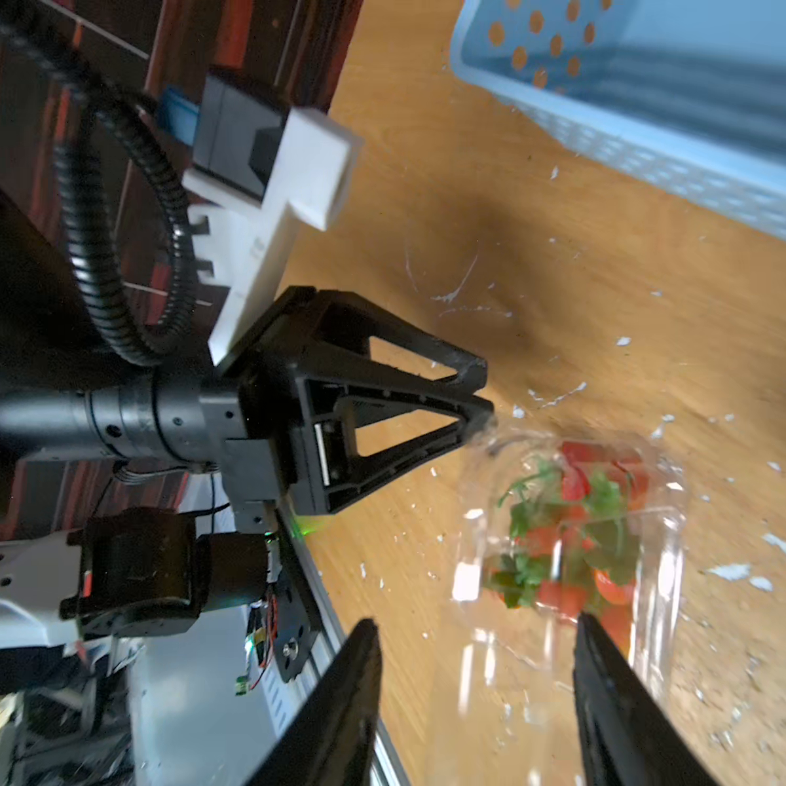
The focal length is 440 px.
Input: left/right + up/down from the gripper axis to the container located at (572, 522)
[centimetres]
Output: Right: 4.8 cm, down: 4.5 cm.
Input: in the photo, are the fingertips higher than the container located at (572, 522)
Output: No.
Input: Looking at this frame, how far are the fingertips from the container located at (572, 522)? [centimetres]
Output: 10.7 cm.
